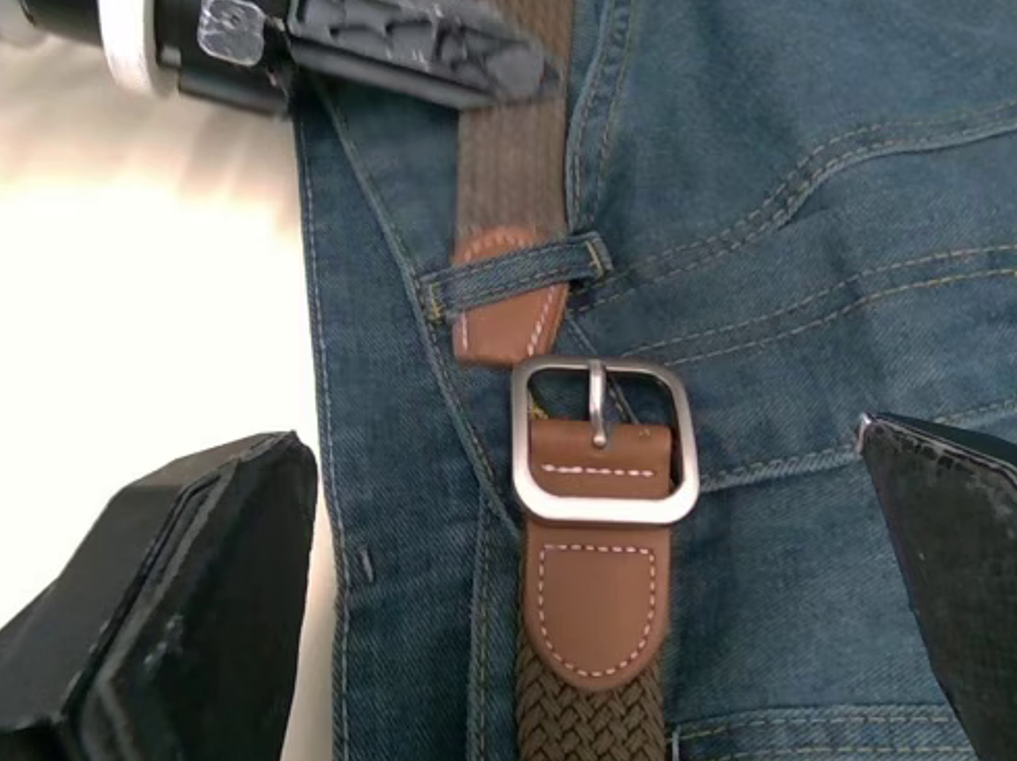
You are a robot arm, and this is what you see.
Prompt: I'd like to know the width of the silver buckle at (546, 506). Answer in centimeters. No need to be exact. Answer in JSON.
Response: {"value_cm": 4}

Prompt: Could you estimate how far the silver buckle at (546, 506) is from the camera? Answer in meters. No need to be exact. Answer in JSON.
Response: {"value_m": 0.16}

